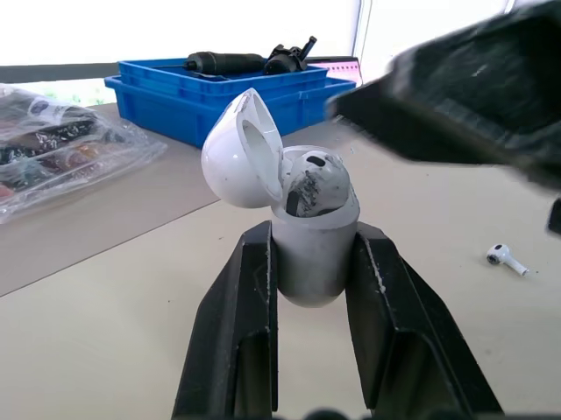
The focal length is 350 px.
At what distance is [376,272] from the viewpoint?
2.70 inches

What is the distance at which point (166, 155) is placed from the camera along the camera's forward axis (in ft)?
1.31

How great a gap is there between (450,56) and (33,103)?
39.7 cm

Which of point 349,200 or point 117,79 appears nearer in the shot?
point 349,200

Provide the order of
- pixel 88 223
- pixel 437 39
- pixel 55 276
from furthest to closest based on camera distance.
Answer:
1. pixel 88 223
2. pixel 55 276
3. pixel 437 39

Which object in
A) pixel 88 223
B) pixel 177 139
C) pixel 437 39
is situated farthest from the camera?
pixel 177 139

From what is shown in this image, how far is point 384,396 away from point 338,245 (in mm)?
31

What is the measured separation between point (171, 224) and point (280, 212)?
0.721 ft

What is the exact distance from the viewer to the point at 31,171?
0.28 m

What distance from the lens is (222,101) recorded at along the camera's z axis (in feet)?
1.28

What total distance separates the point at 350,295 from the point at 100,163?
310 mm

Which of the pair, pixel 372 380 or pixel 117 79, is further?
pixel 117 79

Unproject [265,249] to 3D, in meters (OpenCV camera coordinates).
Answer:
(-0.004, 0.009, 0.074)

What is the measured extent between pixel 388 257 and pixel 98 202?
28.6cm

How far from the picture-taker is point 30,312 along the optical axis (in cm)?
18.3

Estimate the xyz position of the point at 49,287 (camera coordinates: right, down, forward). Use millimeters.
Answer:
(-138, 46, 201)

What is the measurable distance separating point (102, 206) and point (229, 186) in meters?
0.26

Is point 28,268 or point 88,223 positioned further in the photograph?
point 88,223

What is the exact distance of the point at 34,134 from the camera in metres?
0.30

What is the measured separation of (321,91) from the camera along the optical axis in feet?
1.78

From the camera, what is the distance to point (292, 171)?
0.08m

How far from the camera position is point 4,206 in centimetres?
24.9

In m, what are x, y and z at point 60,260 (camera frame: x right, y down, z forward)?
(-0.146, 0.033, 0.224)
